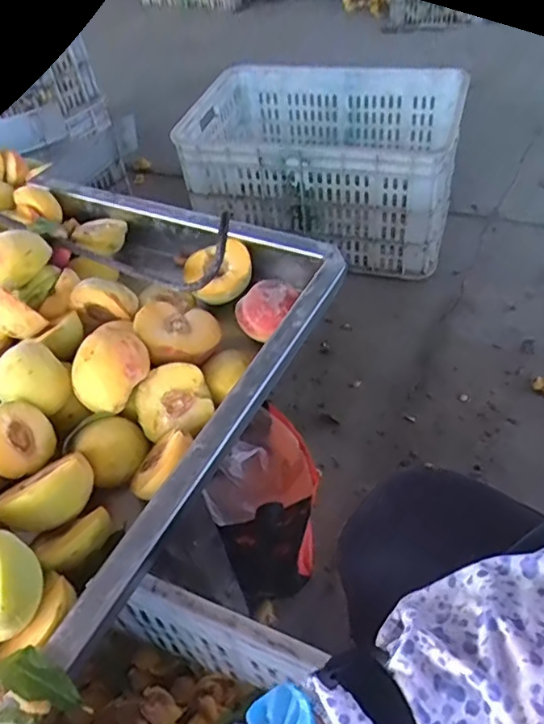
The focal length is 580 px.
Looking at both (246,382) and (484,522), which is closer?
(484,522)

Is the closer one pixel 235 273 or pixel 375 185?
pixel 235 273

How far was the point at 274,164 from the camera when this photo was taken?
1.039 metres

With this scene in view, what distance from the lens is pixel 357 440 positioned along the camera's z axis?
909 mm

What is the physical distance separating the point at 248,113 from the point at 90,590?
3.821 ft

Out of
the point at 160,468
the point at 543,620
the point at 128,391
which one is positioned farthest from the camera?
the point at 128,391

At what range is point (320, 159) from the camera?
1000mm

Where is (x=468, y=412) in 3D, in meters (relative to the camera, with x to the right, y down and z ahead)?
(0.310, 0.080, 0.920)

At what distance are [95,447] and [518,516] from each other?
29.7 cm

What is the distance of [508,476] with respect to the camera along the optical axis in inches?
32.78

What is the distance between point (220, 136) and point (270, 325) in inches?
33.91

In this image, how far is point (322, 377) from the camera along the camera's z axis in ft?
3.247

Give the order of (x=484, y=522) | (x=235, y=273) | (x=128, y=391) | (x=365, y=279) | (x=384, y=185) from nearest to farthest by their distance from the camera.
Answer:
1. (x=484, y=522)
2. (x=128, y=391)
3. (x=235, y=273)
4. (x=384, y=185)
5. (x=365, y=279)

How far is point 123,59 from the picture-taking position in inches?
74.27

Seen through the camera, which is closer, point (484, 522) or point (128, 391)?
point (484, 522)

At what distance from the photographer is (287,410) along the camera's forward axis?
94.9 centimetres

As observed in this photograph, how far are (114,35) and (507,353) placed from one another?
162.6 centimetres

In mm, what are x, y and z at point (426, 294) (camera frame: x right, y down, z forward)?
(289, -126, 1089)

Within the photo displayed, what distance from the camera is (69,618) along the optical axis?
0.335m

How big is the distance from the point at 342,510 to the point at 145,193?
1.006 m

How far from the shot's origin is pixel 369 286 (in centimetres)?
110.8

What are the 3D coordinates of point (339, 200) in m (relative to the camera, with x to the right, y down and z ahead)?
(0.122, -0.292, 1.051)

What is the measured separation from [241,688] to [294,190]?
2.641 ft
